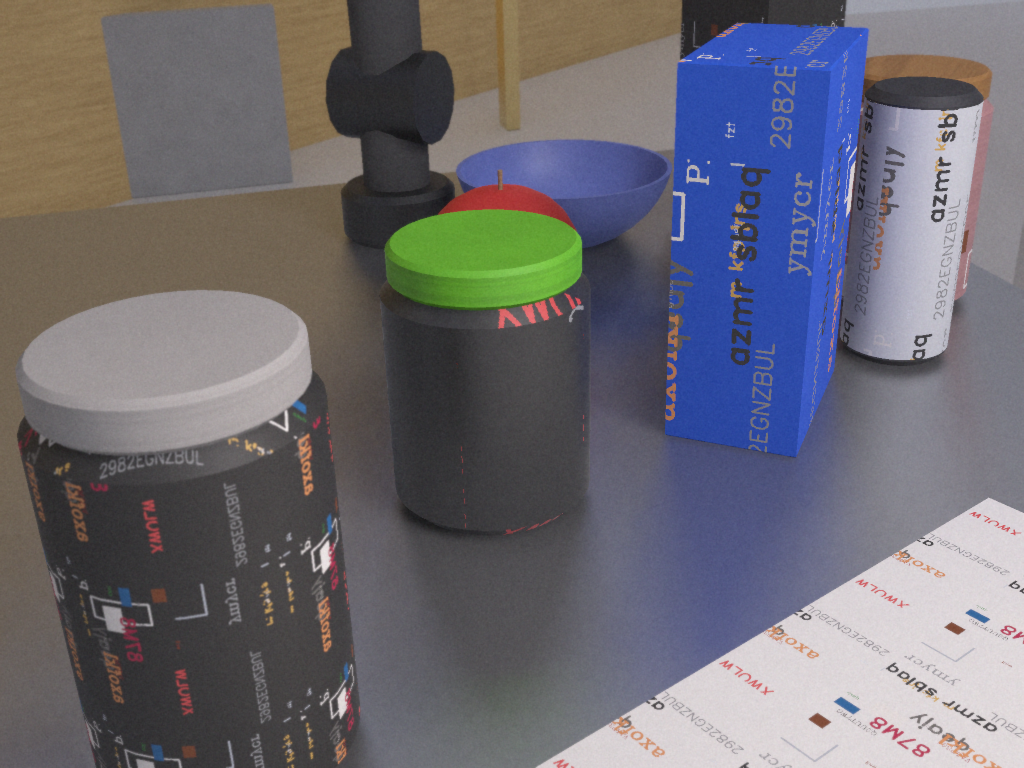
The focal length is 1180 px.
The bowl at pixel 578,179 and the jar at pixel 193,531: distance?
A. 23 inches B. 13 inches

A

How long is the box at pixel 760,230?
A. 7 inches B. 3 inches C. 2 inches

A

